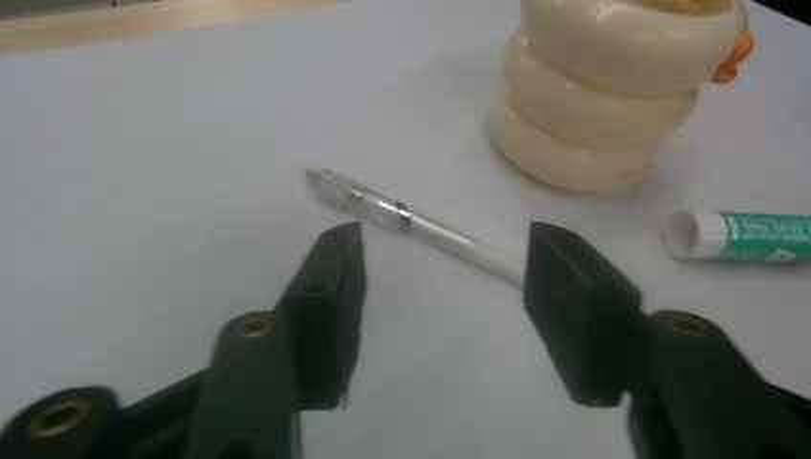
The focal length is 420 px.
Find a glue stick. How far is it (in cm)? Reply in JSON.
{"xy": [733, 236], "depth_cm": 20.0}
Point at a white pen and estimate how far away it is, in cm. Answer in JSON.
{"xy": [379, 209], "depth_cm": 21.4}
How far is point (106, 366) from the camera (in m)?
0.15
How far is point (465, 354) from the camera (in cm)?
17.2
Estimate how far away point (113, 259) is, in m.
0.18
